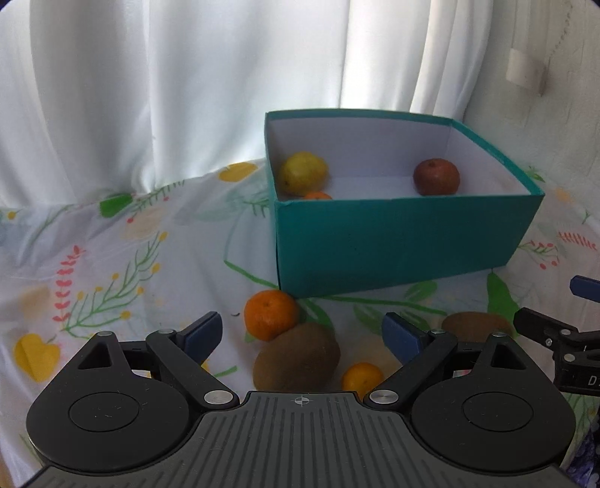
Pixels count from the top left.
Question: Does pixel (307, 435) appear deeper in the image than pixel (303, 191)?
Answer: no

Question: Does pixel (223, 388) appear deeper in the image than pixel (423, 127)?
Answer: no

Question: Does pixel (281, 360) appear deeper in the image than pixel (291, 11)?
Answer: no

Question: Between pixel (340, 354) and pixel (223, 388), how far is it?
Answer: approximately 7 in

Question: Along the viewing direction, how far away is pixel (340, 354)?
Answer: approximately 8 in

